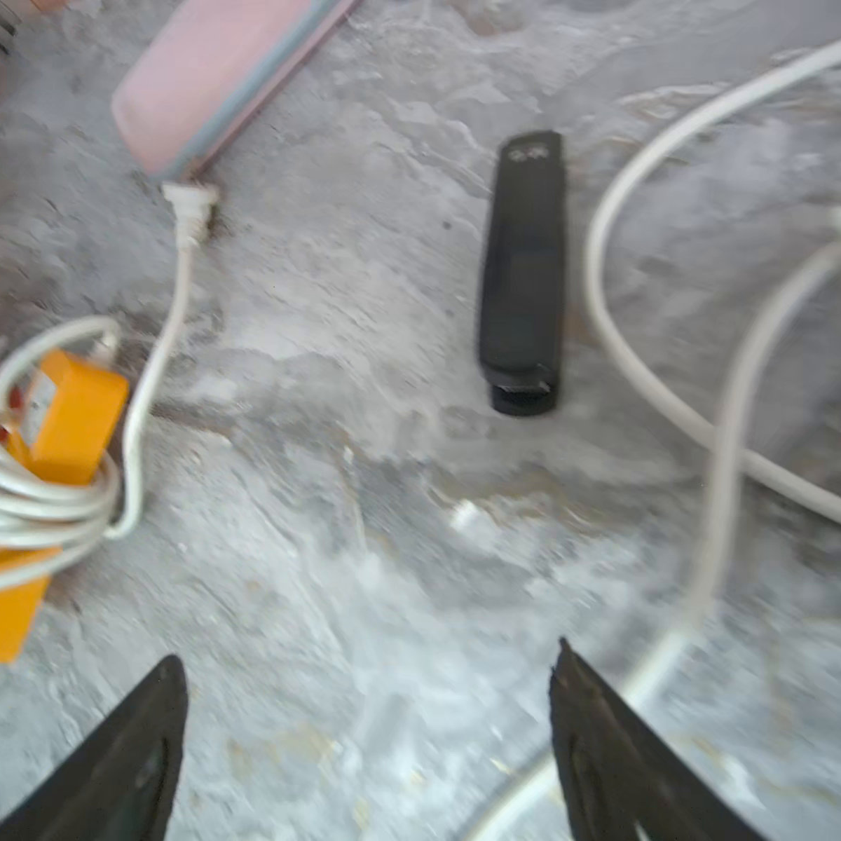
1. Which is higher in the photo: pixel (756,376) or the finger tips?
In the photo, pixel (756,376) appears higher than the finger tips.
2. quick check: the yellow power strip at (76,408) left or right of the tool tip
The answer is left.
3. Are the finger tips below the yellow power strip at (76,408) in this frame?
Yes.
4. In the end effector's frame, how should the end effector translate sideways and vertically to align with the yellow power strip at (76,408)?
Go 6.3 inches to the left and 0.8 inches down.
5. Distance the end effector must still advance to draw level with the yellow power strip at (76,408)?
That'd be 6.3 inches.
